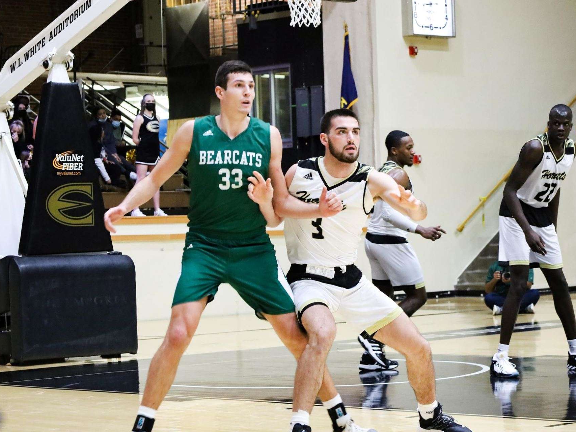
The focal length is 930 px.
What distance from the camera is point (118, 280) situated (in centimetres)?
865

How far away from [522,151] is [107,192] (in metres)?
9.52

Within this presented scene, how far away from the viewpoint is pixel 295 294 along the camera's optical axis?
479cm

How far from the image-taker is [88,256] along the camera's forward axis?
339 inches

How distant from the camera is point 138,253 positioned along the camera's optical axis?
1330 centimetres

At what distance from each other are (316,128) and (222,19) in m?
5.61

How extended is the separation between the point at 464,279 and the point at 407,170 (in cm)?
246

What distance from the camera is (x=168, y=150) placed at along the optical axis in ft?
15.6

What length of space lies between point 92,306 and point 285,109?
9.80 meters

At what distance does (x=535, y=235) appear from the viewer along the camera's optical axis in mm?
6934

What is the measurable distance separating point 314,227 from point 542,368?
3.18 meters

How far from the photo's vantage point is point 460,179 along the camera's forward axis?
55.6 ft

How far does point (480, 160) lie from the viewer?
1721 centimetres

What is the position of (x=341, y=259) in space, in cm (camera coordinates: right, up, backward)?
(28, -23, -492)

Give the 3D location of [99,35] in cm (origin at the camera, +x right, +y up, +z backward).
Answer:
(-488, 469, -2420)

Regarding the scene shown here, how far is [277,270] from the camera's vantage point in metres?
4.76

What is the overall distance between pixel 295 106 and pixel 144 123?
413cm

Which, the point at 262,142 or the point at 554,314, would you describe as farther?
the point at 554,314

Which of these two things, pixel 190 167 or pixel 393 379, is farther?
pixel 393 379

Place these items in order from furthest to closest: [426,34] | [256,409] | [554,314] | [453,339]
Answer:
1. [426,34]
2. [554,314]
3. [453,339]
4. [256,409]

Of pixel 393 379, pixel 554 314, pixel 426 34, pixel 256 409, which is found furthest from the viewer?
pixel 426 34

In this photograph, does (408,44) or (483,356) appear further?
(408,44)

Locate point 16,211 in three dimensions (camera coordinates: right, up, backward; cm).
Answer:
(-266, 4, -914)
